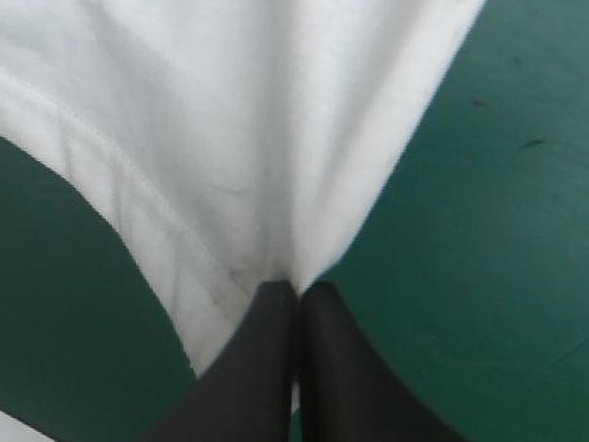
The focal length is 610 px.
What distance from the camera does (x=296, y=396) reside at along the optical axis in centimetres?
11.8

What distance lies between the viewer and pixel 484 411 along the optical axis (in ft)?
0.67

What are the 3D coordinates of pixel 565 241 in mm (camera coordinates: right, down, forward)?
(77, 6, 179)

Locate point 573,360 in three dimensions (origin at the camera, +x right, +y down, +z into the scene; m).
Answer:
(0.084, 0.041, 0.192)

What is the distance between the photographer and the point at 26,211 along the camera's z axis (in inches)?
7.89

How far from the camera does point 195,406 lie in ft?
0.26

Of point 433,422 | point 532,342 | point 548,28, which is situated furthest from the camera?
point 532,342

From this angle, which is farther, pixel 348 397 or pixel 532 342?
pixel 532 342

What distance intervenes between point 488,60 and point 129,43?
10.1 cm

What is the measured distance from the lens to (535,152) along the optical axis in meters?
0.17

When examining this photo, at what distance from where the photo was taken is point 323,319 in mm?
103

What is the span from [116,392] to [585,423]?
154 millimetres

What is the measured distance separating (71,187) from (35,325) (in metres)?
0.05

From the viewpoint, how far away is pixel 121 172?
18.9 centimetres

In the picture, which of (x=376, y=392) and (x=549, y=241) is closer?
(x=376, y=392)

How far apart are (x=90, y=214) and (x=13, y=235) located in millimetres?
29

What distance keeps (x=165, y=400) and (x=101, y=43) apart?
0.12 metres

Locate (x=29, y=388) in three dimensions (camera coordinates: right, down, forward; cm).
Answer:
(-9.4, 5.9, 22.7)

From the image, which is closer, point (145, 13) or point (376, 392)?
point (376, 392)

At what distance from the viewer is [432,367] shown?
0.20 meters

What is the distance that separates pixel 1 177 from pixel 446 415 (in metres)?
0.16

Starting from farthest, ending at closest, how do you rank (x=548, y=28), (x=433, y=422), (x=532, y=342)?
(x=532, y=342) → (x=548, y=28) → (x=433, y=422)

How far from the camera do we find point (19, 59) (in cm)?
18.3
